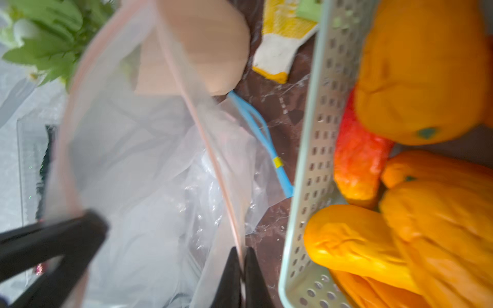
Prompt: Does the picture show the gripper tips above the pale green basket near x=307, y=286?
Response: yes

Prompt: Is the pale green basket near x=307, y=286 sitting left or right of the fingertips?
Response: right

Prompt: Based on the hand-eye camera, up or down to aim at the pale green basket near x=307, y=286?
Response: down

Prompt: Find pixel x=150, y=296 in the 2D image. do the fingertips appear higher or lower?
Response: higher

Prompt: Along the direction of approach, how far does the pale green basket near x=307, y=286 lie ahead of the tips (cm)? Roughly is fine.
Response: 5

